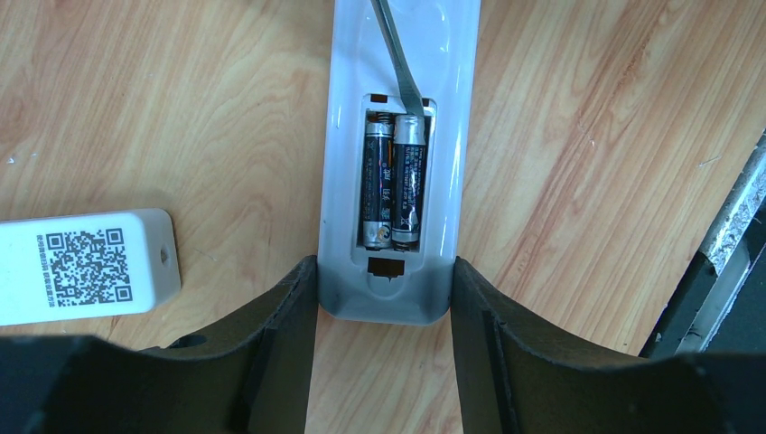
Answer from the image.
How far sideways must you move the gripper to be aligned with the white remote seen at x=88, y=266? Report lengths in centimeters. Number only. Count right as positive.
-10.0
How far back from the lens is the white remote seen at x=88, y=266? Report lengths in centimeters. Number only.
13.0
